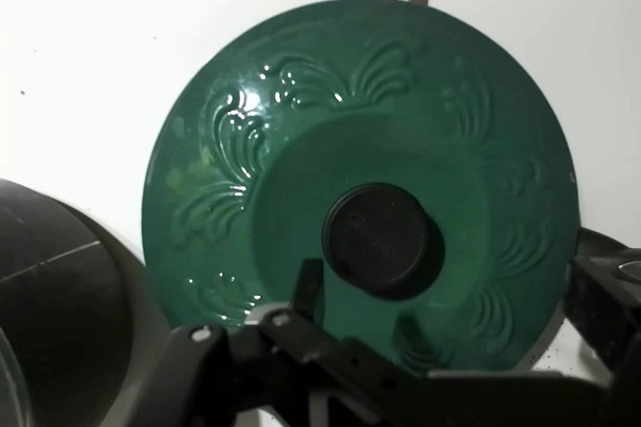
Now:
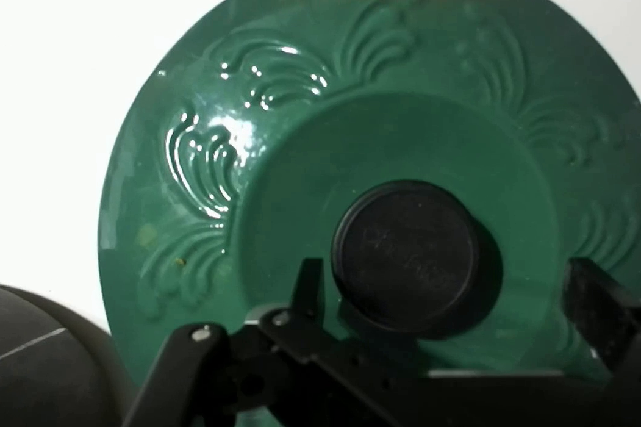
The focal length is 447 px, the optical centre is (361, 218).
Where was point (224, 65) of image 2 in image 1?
[266, 67]
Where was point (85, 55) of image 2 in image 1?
[149, 25]
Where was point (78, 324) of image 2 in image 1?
[107, 237]
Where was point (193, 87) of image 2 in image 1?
[240, 80]
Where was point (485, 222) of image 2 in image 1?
[438, 223]
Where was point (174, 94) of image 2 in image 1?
[224, 82]
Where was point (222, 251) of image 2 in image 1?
[242, 207]
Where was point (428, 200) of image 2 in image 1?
[399, 202]
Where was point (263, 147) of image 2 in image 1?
[286, 137]
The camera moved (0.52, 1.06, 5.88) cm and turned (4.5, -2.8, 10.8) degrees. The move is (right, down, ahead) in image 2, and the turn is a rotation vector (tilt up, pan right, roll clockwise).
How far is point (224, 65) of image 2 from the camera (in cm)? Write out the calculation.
Match in image 1: (266, 67)
Lens distortion: small
With the camera's turn undone = (266, 67) rotated by (-4.5, 2.8, -10.8) degrees = (268, 124)
Parallax in y = 124 - 65 = 59 px
Pixels from centre = 124 - 218 = -94 px
Depth = (focal length * move down - pixels from centre * move ahead) / parallax = (447 * 1.06 - (-94) * 5.88) / 59 = (473.82 - (-552.72)) / 59 = 1026.54 / 59 = 17.4 cm
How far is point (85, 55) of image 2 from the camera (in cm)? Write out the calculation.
Match in image 1: (149, 25)
Lens distortion: small
With the camera's turn undone = (149, 25) rotated by (-4.5, 2.8, -10.8) degrees = (153, 108)
Parallax in x = 153 - 85 = 68 px
Pixels from centre = 153 - 361 = -208 px
Depth = (focal length * move right - pixels from centre * move ahead) / parallax = (447 * 0.52 - (-208) * 5.88) / 68 = (232.44 - (-1223.04)) / 68 = 1455.48 / 68 = 21.4 cm
